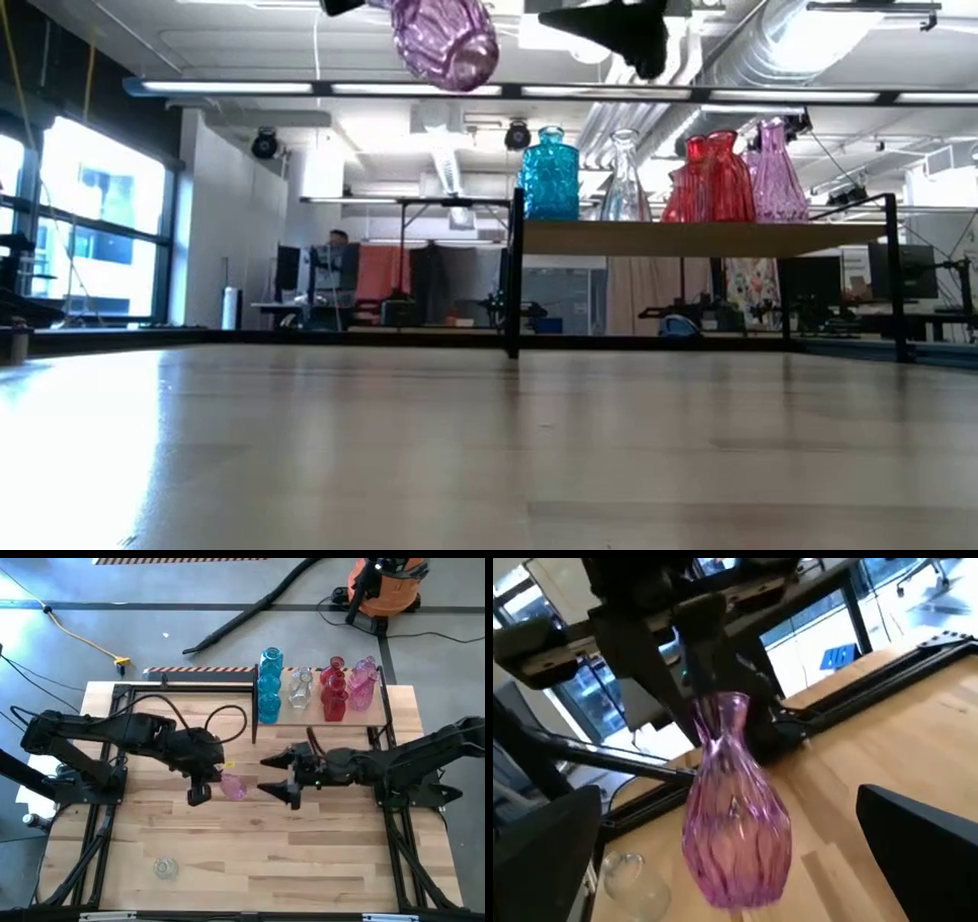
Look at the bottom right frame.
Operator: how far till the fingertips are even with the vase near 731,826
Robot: 49 mm
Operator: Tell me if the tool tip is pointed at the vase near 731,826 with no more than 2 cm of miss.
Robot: No
